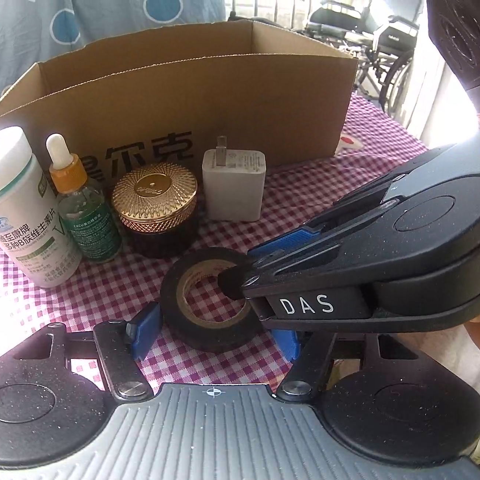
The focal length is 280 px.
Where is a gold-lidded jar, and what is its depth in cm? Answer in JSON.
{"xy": [153, 199], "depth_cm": 16.1}
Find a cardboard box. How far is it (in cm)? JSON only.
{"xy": [131, 100], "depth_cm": 15.4}
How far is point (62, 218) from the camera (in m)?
0.15
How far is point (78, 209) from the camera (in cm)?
14.6
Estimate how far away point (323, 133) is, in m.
0.23
